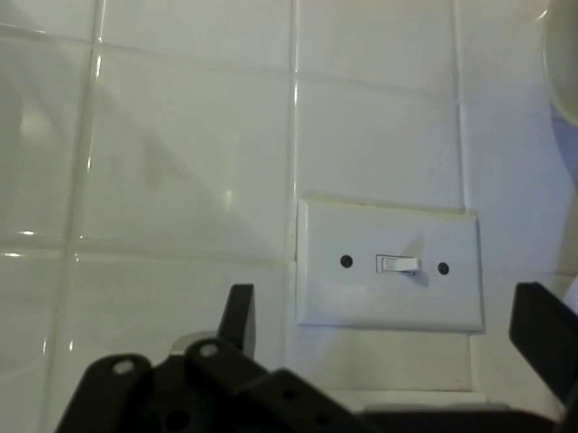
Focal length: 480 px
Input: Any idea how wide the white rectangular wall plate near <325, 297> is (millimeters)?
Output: Around 69 mm across.
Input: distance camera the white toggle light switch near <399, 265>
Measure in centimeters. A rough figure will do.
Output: That's 27 cm.
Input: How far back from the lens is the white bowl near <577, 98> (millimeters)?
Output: It's about 295 mm away.
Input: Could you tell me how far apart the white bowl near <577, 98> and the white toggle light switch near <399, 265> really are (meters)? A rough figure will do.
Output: About 0.15 m, straight-line.
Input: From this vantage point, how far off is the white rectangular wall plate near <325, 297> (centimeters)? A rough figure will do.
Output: The white rectangular wall plate near <325, 297> sits about 26 cm away.
